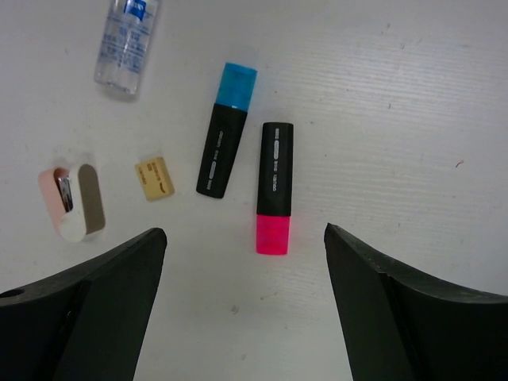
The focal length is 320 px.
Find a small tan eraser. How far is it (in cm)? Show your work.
Location: (152, 171)
Edge pixels: (148, 160), (162, 198)
Span in pixels = √((162 - 148)² + (198 - 160)²) = 40 px
Real span ≈ 3.3 cm
Depth = focal length × real span / span in pixels = 320 × 3.3 / 40 = 26.4 cm
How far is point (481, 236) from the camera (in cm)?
24.4
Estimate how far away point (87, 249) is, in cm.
28.7
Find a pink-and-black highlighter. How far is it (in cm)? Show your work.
Location: (275, 163)
Edge pixels: (272, 255), (277, 122)
Span in pixels = √((277 - 272)² + (255 - 122)²) = 133 px
Real span ≈ 10.5 cm
Depth = focal length × real span / span in pixels = 320 × 10.5 / 133 = 25.3 cm
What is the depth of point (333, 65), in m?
0.240
